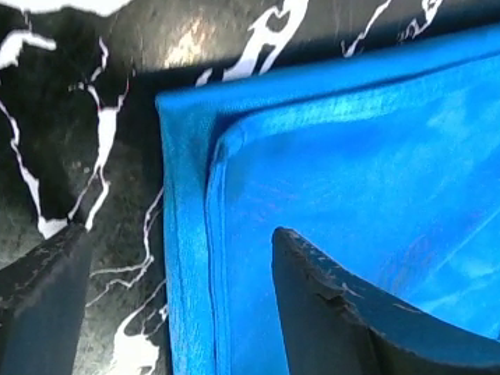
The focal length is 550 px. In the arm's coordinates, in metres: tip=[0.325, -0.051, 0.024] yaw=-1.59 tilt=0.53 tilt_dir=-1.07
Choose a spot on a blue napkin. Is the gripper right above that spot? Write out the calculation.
Blue napkin: pixel (435, 162)
Where the gripper would land: (170, 223)
Offset right in the image ≈ 0.105 m
Offset up in the image ≈ -0.009 m, ignoring height (the point only appears above the landing spot because of the viewpoint)
Image right, in the arm's axes = (cos(yaw), sin(yaw)) = (cos(-1.59), sin(-1.59)) = (-0.019, -1.000)
Image up, in the arm's axes = (-sin(yaw), cos(yaw)) = (1.000, -0.019)
Move = offset right · image right + offset up · image up = 0.105 · (-0.019, -1.000) + (-0.009) · (1.000, -0.019) = (-0.011, -0.105) m
Target = tip + move = (0.325, -0.051) + (-0.011, -0.105) = (0.314, -0.156) m
Distance to move = √((-0.011)² + (-0.105)²) = 0.106 m
Lined up (within 0.02 m)? 0.106 ≥ 0.02, so no
